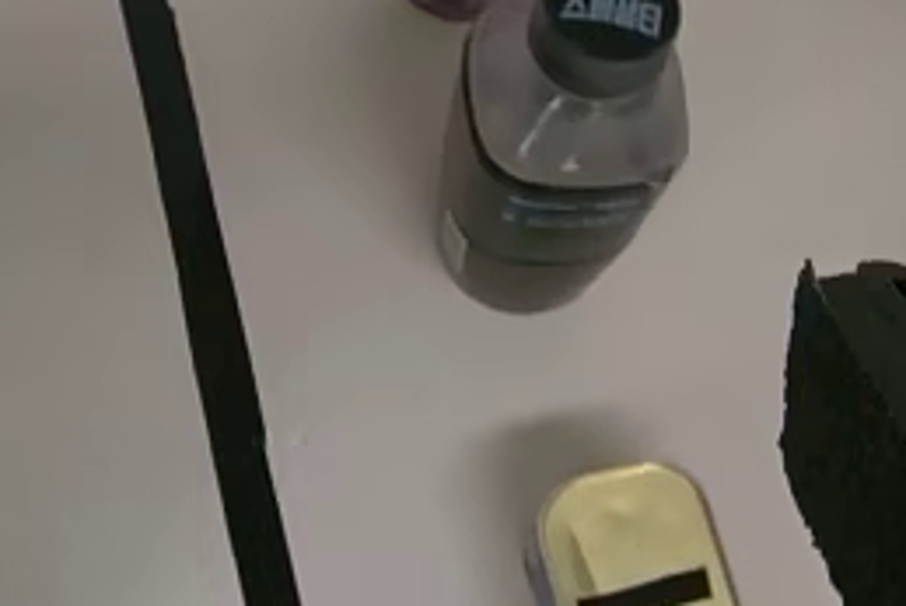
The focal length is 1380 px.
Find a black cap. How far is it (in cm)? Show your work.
Location: (603, 26)
Endpoints: (535, 5), (674, 40)
Size in pixels = sqrt((674 - 535)^2 + (40 - 5)^2) = 143 px
Real size: about 3.8 cm
Distance = focal length * real size / size in pixels = 1380 * 3.8 / 143 = 36.7 cm
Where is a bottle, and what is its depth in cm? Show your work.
Location: (564, 148)
Endpoints: (452, 122), (686, 137)
Size in pixels = sqrt((686 - 452)^2 + (137 - 122)^2) = 234 px
Real size: about 6.9 cm
Distance = focal length * real size / size in pixels = 1380 * 6.9 / 234 = 40.7 cm
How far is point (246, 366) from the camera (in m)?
0.491
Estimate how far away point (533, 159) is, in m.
0.398
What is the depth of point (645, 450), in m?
0.491
